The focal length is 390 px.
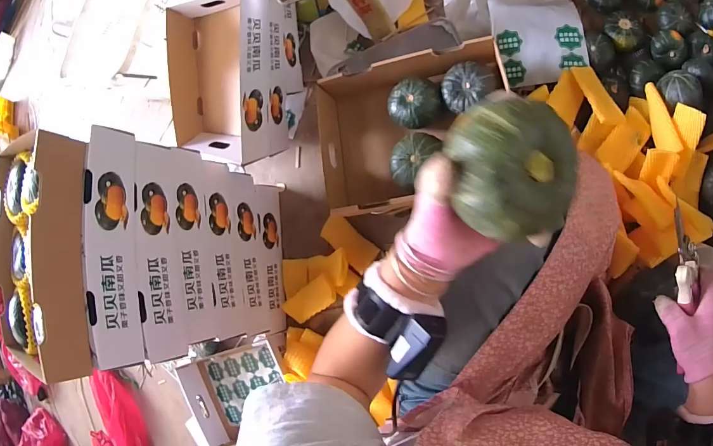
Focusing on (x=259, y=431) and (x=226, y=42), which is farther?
(x=226, y=42)

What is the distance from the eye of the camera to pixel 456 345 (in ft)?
1.35

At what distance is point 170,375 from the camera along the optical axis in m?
1.04

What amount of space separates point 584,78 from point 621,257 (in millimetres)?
331

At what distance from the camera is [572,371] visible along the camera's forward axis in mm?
427

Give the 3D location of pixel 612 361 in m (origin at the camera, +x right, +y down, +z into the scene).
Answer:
(0.316, 0.185, 0.390)

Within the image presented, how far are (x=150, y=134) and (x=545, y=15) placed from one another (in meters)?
1.20

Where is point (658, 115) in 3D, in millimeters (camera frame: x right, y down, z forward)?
(536, -178, 517)

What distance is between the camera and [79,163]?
0.44 m

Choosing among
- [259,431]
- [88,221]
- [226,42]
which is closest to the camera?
[259,431]

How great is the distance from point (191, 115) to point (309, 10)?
39.0 centimetres

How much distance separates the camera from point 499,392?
1.349 ft

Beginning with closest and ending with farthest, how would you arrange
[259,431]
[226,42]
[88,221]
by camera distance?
[259,431], [88,221], [226,42]

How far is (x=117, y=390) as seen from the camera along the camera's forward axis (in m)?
1.06

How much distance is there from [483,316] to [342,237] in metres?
0.49

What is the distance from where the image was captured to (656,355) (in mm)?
410

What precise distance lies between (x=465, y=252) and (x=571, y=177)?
0.357ft

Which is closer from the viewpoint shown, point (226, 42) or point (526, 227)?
point (526, 227)

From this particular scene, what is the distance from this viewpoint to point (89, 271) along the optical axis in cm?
44.0

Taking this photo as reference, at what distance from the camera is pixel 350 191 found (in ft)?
2.40

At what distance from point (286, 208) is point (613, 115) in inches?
28.86

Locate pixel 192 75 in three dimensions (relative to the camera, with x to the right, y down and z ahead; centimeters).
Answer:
(-40.5, -34.7, 83.6)
